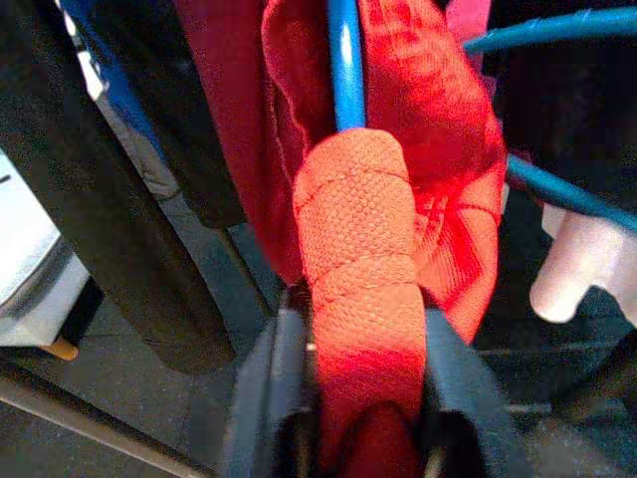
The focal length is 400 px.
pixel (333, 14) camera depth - 9.0 centimeters
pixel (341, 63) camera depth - 9.0 centimeters
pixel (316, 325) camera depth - 7.1 centimeters
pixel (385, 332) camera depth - 6.6 centimeters
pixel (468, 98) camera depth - 11.5 centimeters
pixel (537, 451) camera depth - 75.1 centimeters
